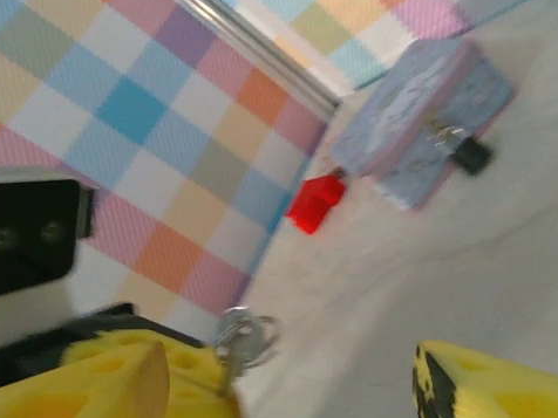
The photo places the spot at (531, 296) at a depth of 32.3 cm.
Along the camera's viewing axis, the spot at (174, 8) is 80.1 cm out.
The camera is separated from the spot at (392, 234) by 49.8 cm.
